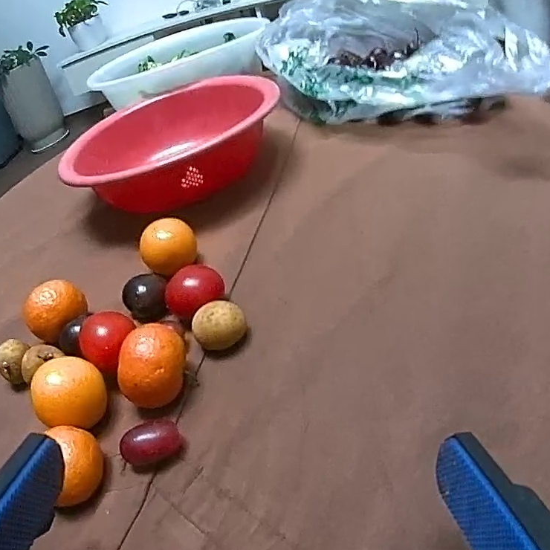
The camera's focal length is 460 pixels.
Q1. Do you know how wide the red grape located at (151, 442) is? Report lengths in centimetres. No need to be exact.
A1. Approx. 2 centimetres

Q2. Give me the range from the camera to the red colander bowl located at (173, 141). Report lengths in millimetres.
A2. Approx. 434 millimetres

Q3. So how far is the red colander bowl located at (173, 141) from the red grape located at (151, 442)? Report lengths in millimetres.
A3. Approx. 337 millimetres

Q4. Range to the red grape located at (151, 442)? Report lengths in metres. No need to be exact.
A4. Approx. 0.18 metres

